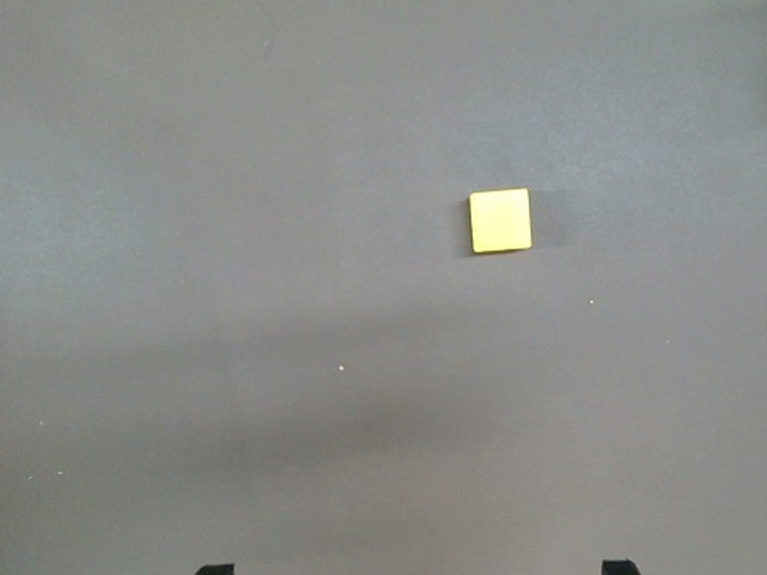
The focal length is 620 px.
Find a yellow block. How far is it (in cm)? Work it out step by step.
Position in the image: (500, 216)
Endpoints: (498, 192), (503, 250)
Apparent span = sqrt((503 - 498)**2 + (250 - 192)**2) = 58 px
True span ~ 4.8 cm
Depth = focal length * true span / apparent span = 620 * 4.8 / 58 = 51.3 cm
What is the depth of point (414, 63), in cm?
54.9
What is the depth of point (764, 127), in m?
0.549
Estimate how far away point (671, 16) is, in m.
0.534
